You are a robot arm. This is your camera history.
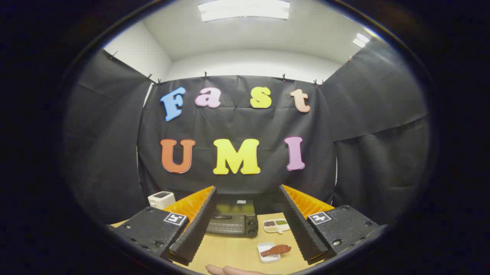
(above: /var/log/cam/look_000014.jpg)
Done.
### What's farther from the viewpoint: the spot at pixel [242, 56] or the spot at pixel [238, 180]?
the spot at pixel [242, 56]

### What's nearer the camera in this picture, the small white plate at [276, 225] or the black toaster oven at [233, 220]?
the black toaster oven

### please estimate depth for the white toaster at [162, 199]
590mm

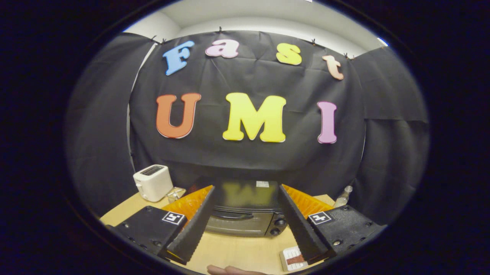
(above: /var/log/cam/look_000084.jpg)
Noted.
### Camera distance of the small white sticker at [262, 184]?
457mm

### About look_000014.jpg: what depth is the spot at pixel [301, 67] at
1239mm

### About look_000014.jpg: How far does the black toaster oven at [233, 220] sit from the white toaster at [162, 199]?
517mm

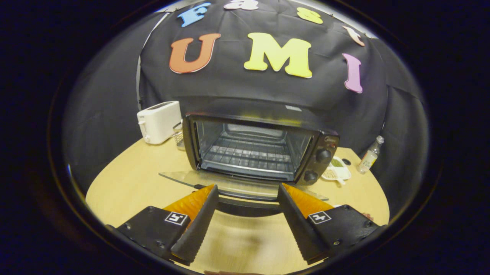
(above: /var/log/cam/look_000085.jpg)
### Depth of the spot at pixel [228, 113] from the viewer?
250mm

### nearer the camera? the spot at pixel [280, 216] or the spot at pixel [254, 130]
the spot at pixel [280, 216]

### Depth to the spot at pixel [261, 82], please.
543mm

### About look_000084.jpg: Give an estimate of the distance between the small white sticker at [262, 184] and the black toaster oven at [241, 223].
201mm

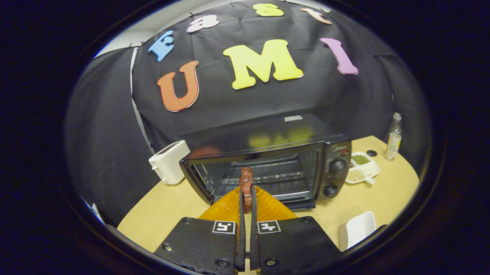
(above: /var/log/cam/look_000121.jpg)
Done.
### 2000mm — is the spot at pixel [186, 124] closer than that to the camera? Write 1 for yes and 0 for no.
1

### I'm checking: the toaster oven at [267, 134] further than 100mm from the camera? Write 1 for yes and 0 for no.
1

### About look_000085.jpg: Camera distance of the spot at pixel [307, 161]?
258mm

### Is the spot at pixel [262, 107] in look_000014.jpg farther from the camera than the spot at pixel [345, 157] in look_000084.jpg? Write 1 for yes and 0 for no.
1

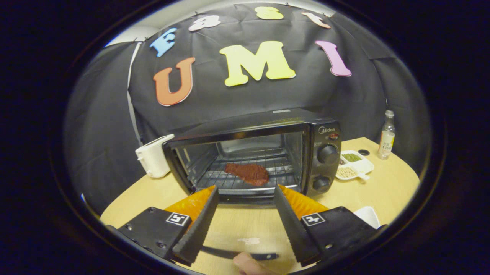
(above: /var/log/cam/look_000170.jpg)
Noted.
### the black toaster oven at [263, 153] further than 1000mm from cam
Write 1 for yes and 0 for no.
0

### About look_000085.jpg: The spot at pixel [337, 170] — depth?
374mm

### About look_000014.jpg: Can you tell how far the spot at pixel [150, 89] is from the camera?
959mm

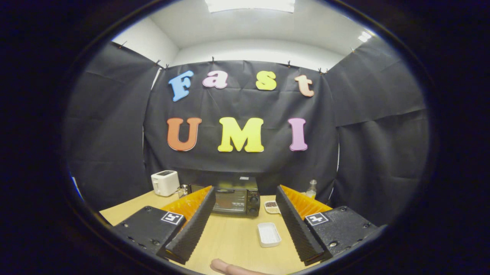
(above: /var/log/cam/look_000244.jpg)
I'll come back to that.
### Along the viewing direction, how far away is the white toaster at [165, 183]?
636mm

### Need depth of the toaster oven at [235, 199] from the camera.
522mm

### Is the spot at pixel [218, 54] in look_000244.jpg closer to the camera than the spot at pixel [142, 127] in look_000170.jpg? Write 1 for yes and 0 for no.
0

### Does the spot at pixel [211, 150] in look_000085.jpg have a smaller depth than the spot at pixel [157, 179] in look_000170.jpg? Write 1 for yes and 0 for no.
1

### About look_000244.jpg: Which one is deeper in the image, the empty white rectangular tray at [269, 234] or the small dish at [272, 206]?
the small dish

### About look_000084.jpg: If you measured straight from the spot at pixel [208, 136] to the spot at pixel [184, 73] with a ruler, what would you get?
539mm

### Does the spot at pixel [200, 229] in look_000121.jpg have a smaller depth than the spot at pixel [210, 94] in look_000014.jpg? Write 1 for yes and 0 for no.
1

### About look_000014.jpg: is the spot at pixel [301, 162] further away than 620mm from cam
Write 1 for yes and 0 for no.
1

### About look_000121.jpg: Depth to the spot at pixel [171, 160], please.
468mm

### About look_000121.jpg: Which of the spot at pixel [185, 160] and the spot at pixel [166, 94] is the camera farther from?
the spot at pixel [166, 94]

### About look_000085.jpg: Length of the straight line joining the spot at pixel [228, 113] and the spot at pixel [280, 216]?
294mm

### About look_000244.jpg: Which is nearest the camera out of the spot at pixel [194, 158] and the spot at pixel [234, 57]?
the spot at pixel [194, 158]

